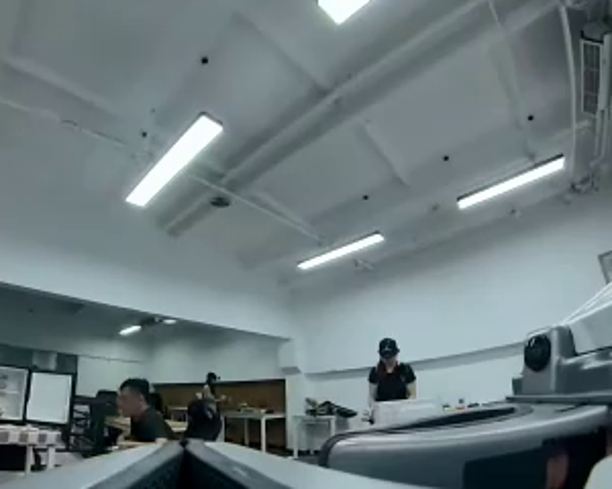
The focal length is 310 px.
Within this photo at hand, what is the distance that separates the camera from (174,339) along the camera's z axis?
5.492m

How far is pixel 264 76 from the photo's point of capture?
2710 millimetres

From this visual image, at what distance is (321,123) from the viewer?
310.1cm

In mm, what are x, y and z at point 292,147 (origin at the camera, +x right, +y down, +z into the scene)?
(-103, -991, 3252)

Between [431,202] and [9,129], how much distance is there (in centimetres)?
519.3

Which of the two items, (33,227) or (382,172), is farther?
(382,172)

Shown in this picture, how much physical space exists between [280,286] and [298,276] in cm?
41.1

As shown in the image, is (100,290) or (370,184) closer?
(100,290)

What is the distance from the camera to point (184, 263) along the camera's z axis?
432.7 centimetres

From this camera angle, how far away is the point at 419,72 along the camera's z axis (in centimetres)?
266.0

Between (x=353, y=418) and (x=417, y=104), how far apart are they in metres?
4.390

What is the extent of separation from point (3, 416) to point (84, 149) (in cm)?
292.6

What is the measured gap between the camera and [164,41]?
7.215ft

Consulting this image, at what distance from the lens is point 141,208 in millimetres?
3945

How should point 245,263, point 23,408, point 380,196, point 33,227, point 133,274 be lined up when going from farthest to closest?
point 245,263, point 380,196, point 133,274, point 33,227, point 23,408

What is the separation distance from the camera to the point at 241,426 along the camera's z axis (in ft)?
17.880

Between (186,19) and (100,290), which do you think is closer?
(186,19)

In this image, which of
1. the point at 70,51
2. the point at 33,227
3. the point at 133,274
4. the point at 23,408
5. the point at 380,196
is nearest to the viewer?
the point at 23,408

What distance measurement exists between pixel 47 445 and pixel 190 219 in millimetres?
3280

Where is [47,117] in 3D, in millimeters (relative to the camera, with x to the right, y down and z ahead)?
(-1695, -1011, 1614)

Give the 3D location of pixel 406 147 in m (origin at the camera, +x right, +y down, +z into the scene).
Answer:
(1.143, -1.062, 3.621)

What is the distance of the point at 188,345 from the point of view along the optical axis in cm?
556.7

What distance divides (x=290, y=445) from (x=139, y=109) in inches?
225.09
